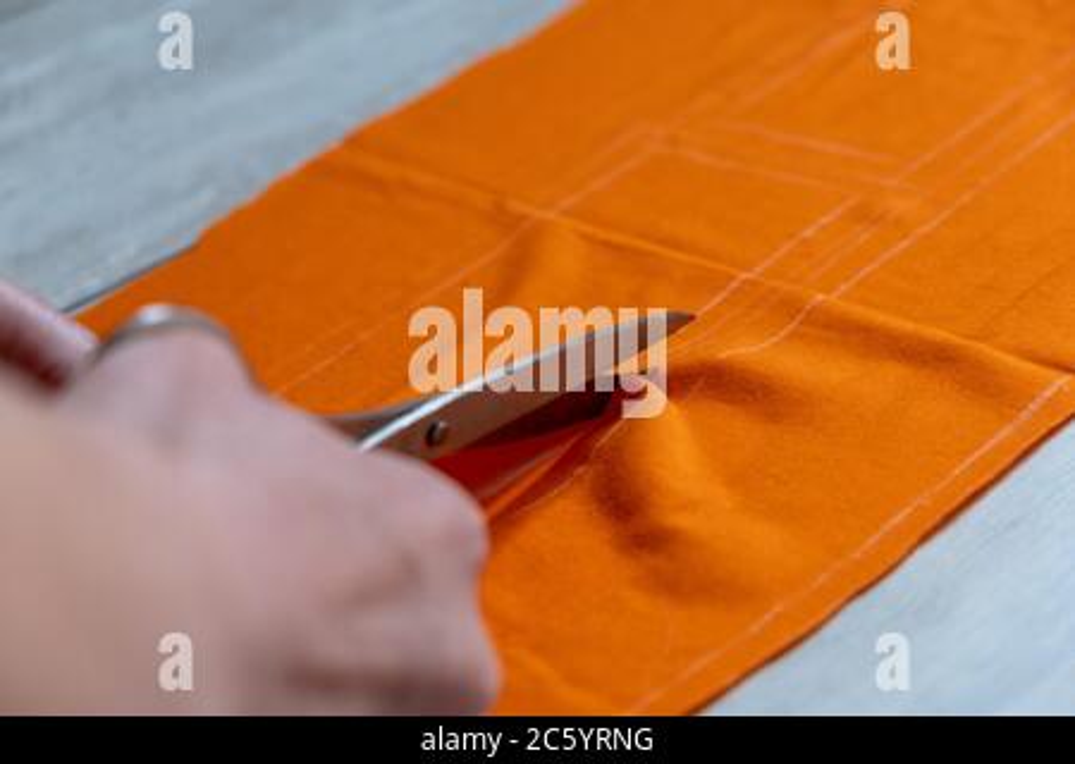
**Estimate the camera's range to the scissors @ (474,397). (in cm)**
Around 86.2 cm

